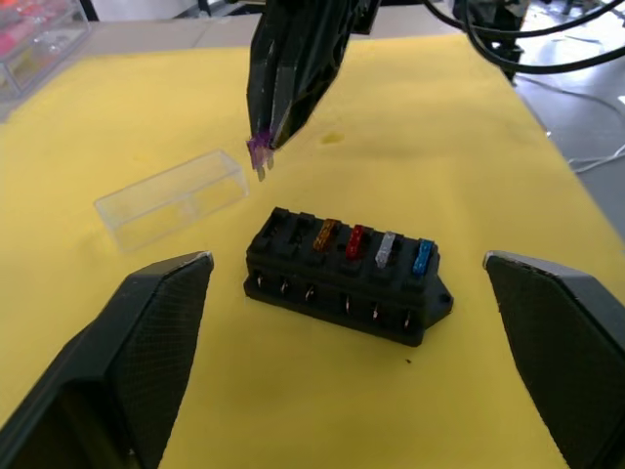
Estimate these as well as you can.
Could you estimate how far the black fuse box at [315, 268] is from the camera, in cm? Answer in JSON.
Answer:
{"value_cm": 18.9}
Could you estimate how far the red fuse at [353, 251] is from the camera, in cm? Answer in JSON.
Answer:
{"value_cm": 18.7}
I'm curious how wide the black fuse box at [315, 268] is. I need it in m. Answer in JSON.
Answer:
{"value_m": 0.051}
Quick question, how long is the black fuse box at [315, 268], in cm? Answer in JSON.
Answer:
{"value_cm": 10.6}
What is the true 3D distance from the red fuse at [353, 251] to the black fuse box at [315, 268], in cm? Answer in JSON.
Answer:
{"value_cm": 2.0}
